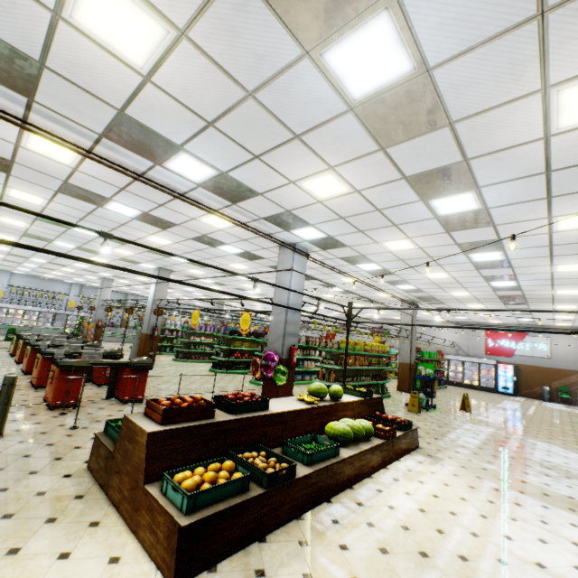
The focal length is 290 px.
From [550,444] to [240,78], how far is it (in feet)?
38.5

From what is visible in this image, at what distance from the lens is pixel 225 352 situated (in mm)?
15539

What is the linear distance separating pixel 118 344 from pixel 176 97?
83.3 feet

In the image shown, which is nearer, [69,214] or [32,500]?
[32,500]

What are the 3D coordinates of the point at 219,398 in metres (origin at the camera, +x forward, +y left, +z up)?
(4.45, 1.06, -1.69)

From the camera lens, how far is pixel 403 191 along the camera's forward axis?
5.29 meters

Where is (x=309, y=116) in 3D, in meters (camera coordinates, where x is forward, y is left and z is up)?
(3.76, -0.26, 2.25)

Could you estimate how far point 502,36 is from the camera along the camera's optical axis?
8.49 ft

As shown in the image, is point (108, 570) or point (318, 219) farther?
point (318, 219)

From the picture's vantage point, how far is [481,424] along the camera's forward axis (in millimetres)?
10000

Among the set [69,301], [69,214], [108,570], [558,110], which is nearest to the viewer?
[108,570]

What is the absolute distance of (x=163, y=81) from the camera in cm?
349

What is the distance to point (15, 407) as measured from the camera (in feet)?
20.5

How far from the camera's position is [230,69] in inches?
127

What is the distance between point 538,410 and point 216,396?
17.7 m

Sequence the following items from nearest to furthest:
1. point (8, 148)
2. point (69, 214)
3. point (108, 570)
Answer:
point (108, 570)
point (8, 148)
point (69, 214)

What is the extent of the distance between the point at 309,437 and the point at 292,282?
15.7 feet

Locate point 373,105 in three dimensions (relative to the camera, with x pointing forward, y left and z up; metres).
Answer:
(3.48, -1.02, 2.21)

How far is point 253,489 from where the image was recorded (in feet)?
10.5

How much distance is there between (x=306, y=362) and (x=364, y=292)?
4789 mm

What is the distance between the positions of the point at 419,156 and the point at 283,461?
467 centimetres

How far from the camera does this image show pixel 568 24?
244 centimetres
